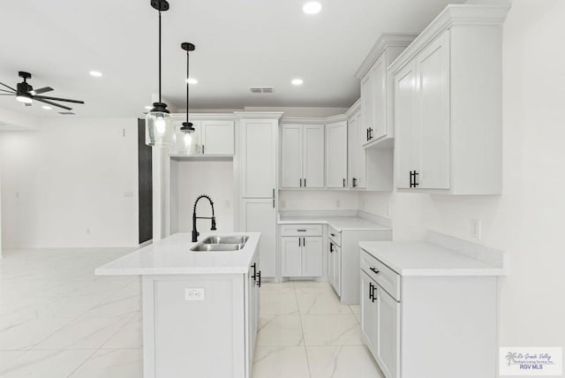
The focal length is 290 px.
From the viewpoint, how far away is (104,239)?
6141 mm

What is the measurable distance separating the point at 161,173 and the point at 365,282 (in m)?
3.37

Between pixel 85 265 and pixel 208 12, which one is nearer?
pixel 208 12

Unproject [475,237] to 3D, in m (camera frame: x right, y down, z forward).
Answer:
(1.33, 0.33, 1.99)

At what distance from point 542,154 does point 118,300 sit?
425cm

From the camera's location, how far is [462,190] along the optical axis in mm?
1756

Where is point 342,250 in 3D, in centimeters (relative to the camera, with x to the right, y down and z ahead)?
(72, 73, 344)

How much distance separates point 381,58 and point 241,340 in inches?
106

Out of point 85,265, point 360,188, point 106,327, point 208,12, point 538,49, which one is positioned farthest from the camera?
point 85,265

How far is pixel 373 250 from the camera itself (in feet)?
7.32

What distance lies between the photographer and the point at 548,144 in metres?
1.47

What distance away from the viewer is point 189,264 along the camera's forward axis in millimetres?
1818

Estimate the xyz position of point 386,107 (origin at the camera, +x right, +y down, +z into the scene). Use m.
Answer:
(0.95, -0.74, 2.63)

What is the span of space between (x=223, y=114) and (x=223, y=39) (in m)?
1.75

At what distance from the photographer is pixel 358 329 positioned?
2836 millimetres

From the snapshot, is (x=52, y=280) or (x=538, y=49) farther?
(x=52, y=280)

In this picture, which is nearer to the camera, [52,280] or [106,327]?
[106,327]

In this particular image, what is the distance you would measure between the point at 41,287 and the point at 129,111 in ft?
10.8

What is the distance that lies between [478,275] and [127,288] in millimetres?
4086

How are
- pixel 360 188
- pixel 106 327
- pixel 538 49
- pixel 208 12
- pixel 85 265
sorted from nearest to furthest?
1. pixel 538 49
2. pixel 208 12
3. pixel 106 327
4. pixel 360 188
5. pixel 85 265

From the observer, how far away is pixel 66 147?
608 cm

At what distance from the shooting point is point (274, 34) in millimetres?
2625

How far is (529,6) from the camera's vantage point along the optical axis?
156 cm
